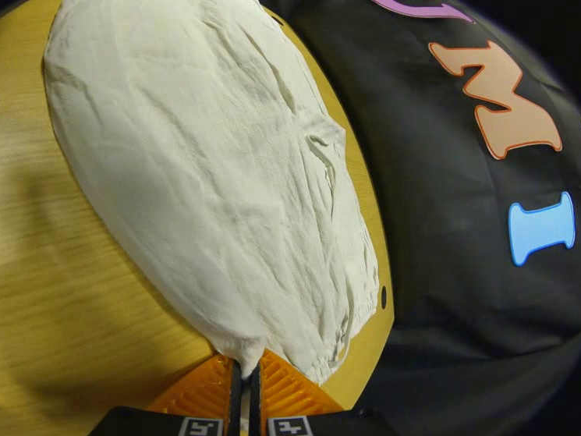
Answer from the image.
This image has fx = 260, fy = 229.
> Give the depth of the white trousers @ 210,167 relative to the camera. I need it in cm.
Its depth is about 12.9 cm.
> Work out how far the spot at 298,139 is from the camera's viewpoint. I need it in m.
It's 0.208 m away.
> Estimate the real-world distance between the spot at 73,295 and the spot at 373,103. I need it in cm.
I'd say 74.2 cm.
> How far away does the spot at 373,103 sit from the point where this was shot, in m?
That's 0.605 m.
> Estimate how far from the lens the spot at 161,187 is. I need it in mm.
99 mm or so.
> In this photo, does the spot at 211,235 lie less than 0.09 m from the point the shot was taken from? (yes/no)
No
